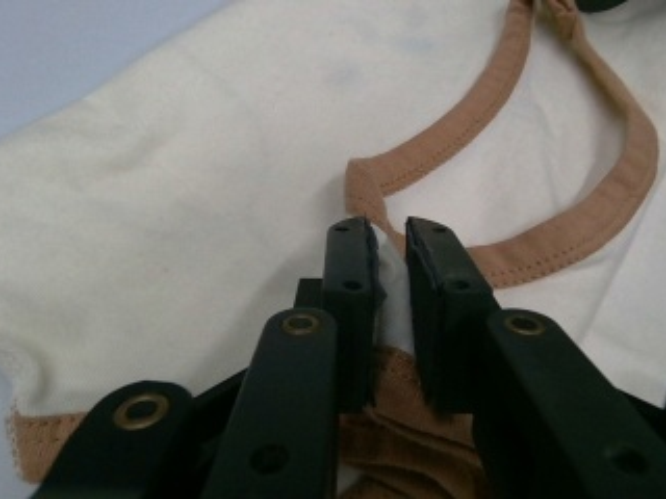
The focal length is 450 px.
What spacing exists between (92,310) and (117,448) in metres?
0.046

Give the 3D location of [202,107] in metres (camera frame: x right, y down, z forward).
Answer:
(-0.038, -0.042, 0.134)

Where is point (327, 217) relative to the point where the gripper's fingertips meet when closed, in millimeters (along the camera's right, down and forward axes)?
(-16, -10, 0)

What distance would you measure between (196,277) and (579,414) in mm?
76

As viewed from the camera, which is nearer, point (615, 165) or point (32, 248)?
point (32, 248)

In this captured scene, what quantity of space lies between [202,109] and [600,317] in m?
0.123

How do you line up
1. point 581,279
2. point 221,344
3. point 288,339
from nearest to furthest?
point 288,339 → point 221,344 → point 581,279

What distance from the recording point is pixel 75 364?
0.284 feet

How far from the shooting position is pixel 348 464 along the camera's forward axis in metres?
0.086

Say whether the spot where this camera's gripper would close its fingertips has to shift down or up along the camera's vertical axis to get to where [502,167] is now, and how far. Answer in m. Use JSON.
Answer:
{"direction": "up", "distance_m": 0.026}

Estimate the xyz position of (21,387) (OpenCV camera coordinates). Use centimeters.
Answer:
(-5.6, 2.5, 8.3)

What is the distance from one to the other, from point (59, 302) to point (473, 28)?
0.521 feet

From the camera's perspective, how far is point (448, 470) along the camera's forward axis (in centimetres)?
8.5

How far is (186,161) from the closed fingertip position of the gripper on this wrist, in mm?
56

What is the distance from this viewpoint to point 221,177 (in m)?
0.114

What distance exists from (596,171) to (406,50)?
2.93 inches

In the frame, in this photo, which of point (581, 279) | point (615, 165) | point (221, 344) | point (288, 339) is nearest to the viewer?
point (288, 339)

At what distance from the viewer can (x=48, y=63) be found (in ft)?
0.449

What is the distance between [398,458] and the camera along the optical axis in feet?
0.280

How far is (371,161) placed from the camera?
0.406ft

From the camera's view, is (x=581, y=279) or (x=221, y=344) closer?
(x=221, y=344)

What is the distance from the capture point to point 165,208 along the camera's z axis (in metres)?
0.105

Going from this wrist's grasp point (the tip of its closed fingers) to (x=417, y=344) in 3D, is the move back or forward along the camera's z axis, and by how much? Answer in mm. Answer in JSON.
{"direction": "back", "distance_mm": 22}

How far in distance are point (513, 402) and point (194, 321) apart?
0.208 feet

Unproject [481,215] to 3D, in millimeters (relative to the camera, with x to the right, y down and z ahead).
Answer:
(41, -9, 121)

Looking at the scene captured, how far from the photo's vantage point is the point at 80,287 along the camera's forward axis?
9.3 cm

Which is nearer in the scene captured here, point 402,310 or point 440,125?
point 402,310
